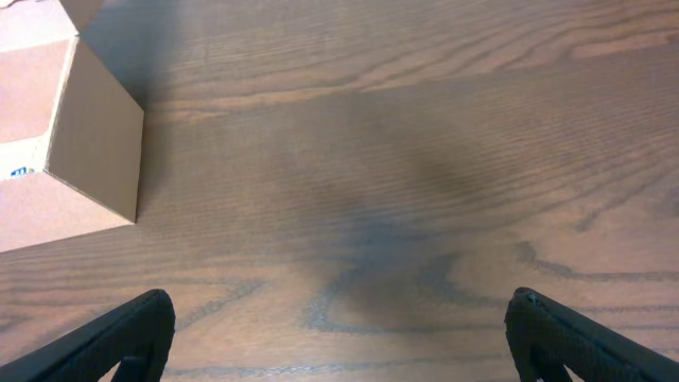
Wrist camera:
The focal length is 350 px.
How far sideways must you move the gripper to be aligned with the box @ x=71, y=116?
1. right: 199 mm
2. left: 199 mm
2.
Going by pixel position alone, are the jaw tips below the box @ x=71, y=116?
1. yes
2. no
1.
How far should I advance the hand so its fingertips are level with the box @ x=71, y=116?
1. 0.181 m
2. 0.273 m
1.
